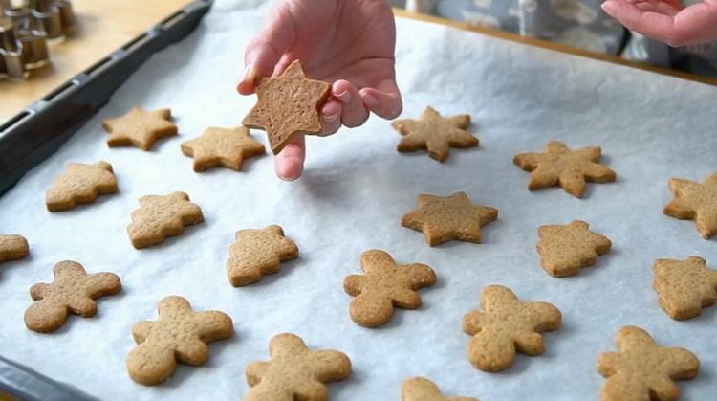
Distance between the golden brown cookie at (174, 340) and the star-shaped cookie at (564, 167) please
26.7 centimeters.
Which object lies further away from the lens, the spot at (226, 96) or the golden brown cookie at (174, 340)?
The spot at (226, 96).
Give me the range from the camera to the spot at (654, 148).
84.5 centimeters.
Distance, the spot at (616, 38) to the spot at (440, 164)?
16.5 centimeters.
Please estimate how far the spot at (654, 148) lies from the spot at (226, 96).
28.4 centimeters.
